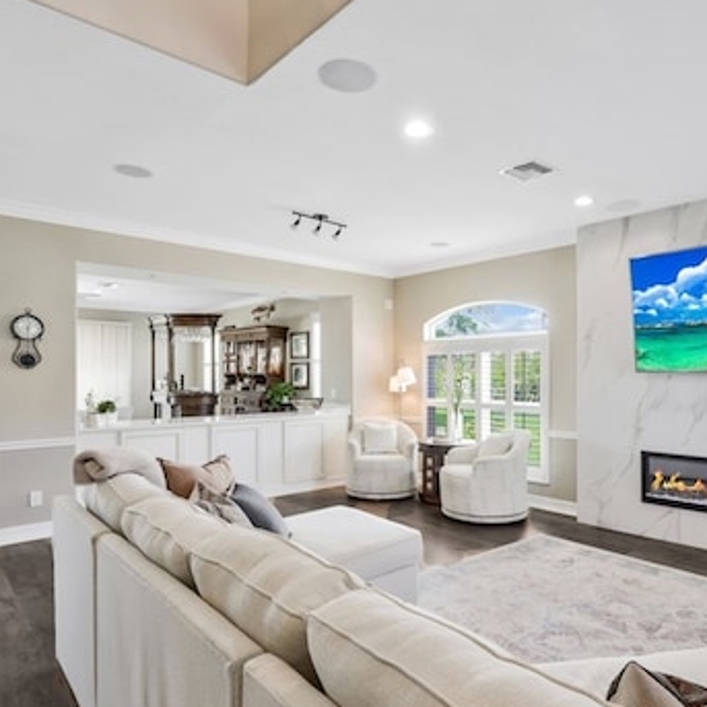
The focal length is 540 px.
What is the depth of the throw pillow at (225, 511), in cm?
252.1
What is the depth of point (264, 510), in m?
2.709
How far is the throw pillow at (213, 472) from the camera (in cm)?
281.4
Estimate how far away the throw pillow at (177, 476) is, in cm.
274.4
